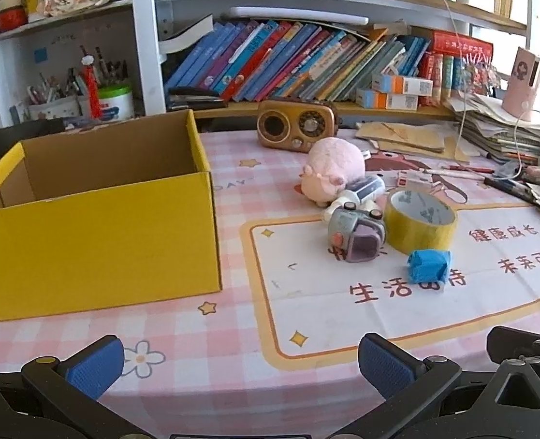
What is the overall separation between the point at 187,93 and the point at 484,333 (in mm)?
703

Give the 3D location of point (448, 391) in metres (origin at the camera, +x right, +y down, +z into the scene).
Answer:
(0.047, 0.043, 0.077)

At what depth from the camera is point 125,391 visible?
0.747ft

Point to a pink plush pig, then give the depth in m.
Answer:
[331, 170], 0.430 m

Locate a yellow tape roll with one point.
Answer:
(420, 221)

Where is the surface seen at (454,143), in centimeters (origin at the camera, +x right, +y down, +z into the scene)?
(40.0, -17.0, 69.9)

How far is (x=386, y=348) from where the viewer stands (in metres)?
0.115

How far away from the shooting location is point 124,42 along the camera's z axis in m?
0.840

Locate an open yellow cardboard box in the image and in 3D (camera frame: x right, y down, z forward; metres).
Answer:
(87, 236), at (-0.143, 0.011, 0.258)

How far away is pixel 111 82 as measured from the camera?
32.01 inches

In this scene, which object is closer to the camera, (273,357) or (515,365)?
(515,365)

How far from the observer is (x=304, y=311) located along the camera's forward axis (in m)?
0.305

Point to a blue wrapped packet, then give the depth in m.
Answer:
(429, 266), 0.325 m

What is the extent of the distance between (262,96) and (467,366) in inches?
27.58

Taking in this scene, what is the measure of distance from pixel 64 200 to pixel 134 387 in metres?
0.149

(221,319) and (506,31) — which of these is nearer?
(221,319)

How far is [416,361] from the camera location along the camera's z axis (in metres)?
0.098

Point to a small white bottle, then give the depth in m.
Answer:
(362, 191), 0.435 m

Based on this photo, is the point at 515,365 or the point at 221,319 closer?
the point at 515,365

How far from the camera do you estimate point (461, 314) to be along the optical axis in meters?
0.298

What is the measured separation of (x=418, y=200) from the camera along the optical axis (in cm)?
42.4

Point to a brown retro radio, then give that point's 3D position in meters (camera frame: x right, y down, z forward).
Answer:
(297,124), at (0.048, -0.161, 0.602)

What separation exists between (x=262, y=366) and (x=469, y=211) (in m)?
0.386
